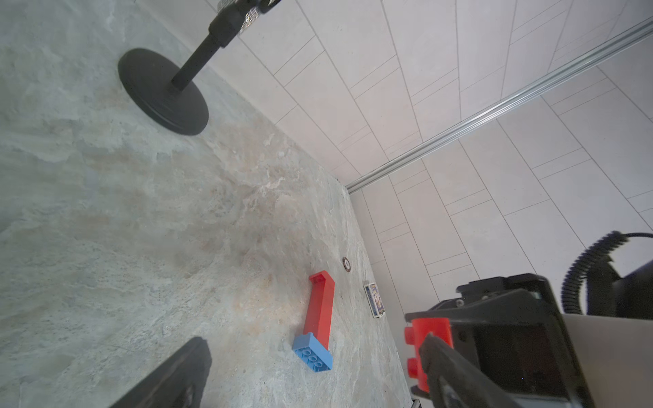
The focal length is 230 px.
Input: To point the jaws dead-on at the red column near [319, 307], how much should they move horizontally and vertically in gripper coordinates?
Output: right 0.4 centimeters, down 21.0 centimeters
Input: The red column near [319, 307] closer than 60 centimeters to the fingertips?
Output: yes
